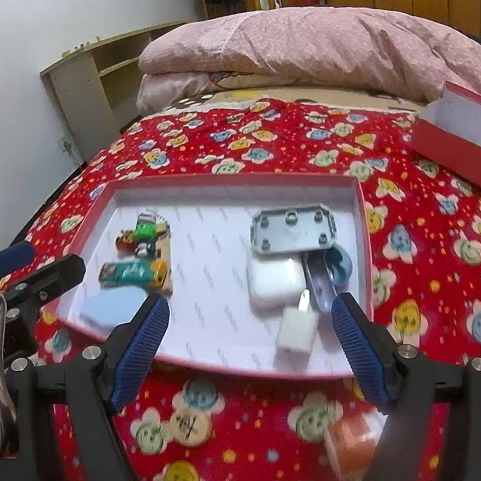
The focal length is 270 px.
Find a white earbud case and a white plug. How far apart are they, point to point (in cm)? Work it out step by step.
White earbud case: at (276, 279), depth ≈ 20.1 cm
White plug: at (298, 328), depth ≈ 17.2 cm
Difference across the image ≈ 3.1 cm
Depth difference = 20.1 - 17.2 = 2.9 cm
Total distance = √(difference across the image² + depth difference²) = √(3.1² + 2.9²) = 4.2 cm
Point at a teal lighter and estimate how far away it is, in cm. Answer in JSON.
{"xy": [133, 272], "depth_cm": 22.6}
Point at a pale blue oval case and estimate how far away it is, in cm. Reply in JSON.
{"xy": [111, 308], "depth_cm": 21.2}
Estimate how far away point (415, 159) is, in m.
0.325
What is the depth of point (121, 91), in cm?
145.8
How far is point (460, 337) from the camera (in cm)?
16.0
